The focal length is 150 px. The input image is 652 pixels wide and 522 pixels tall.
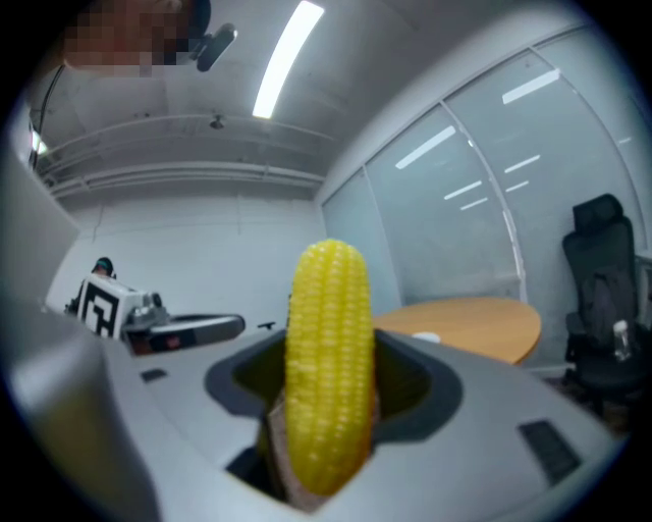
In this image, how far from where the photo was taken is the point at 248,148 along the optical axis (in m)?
2.25

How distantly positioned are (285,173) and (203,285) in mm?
2008

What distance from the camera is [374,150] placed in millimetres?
1533

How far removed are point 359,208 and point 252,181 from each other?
1928mm

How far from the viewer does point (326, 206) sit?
252.0 centimetres

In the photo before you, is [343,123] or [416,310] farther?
[343,123]

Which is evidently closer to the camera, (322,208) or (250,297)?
(250,297)

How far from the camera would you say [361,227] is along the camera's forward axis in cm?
190.8

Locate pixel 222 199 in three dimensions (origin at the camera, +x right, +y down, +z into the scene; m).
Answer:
(-1.680, -0.921, 2.093)

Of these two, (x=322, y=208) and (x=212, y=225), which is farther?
(x=322, y=208)

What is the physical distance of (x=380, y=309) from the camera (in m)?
1.76

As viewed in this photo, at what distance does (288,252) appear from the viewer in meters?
2.43

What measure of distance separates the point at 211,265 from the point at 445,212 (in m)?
2.77

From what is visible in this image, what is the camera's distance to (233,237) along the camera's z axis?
2.08 meters

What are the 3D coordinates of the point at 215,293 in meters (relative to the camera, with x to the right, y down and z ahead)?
(-1.546, 0.499, 1.813)

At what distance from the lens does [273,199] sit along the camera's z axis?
2504 mm

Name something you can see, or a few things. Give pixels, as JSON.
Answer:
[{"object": "cob", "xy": [328, 372]}, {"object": "pale plate", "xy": [427, 337]}]

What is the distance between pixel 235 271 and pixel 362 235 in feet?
5.98
